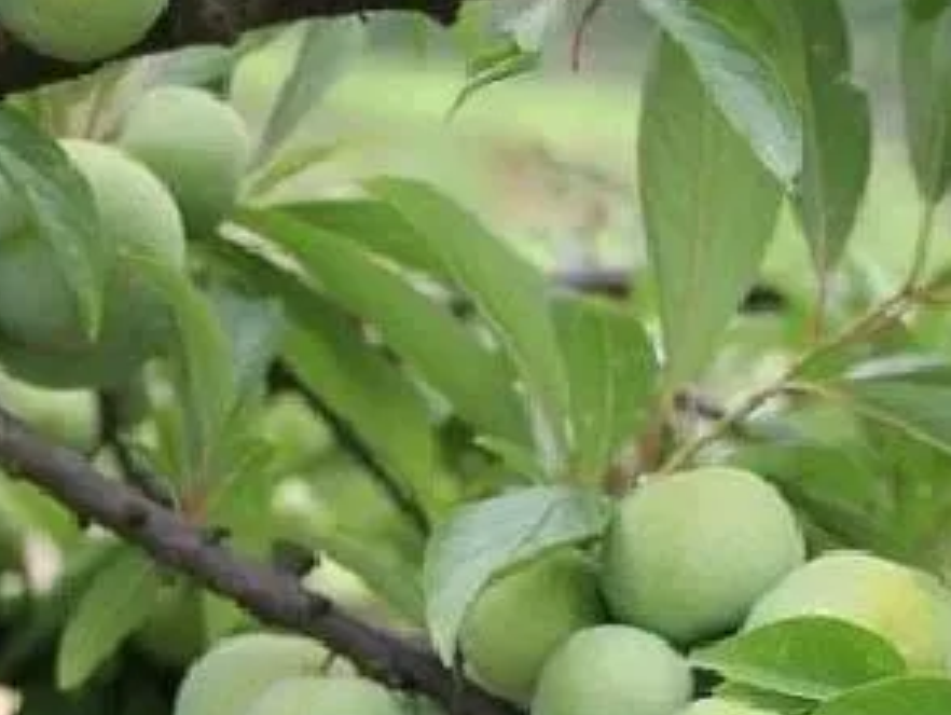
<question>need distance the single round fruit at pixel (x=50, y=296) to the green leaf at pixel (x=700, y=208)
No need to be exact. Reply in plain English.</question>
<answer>I get 0.12 metres.</answer>
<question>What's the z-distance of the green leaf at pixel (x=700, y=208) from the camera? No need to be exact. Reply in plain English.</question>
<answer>Maybe 0.88 metres.</answer>
